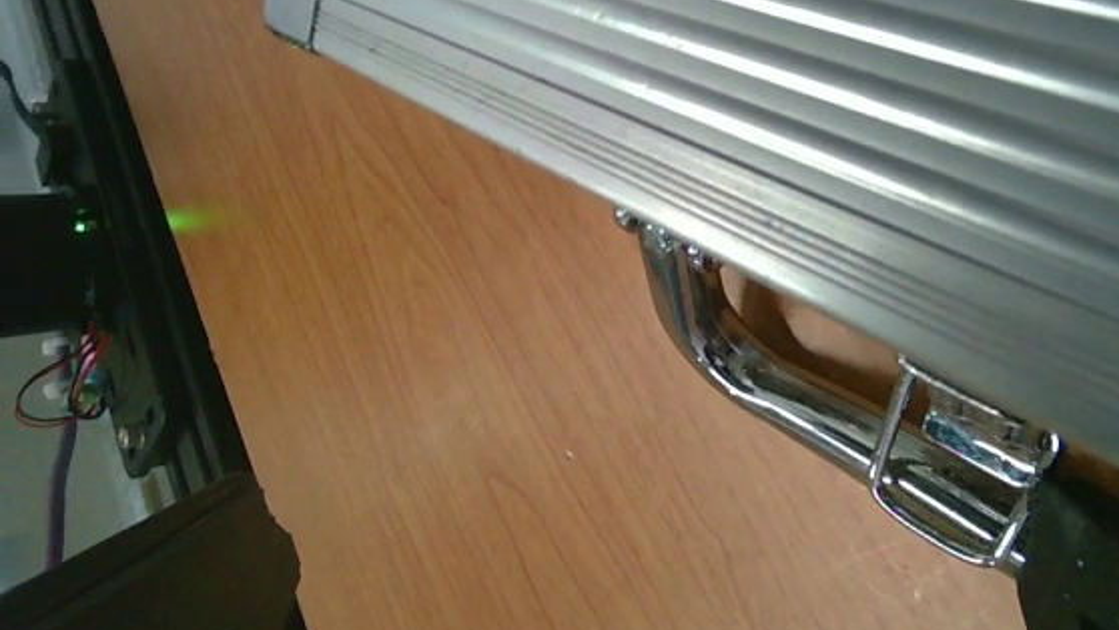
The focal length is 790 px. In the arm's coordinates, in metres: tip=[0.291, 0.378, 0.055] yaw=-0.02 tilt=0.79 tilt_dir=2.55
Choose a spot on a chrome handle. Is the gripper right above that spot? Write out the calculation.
Chrome handle: at (955, 472)
Going straight down, the gripper lands at: (809, 445)
Offset right in the picture ≈ 0.023 m
Offset up in the picture ≈ 0.001 m
Picture right, in the arm's axes = (cos(yaw), sin(yaw)) = (cos(-0.02), sin(-0.02)) = (1.000, -0.020)
Picture up, in the arm's axes = (-sin(yaw), cos(yaw)) = (0.020, 1.000)
Move = offset right · picture right + offset up · picture up = 0.023 · (1.000, -0.020) + 0.001 · (0.020, 1.000) = (0.023, 0.001) m
Target = tip + move = (0.291, 0.378) + (0.023, 0.001) = (0.314, 0.379) m
Distance to move = √(0.023² + 0.001²) = 0.023 m
Lined up (within 0.02 m)? 0.023 ≥ 0.02, so no
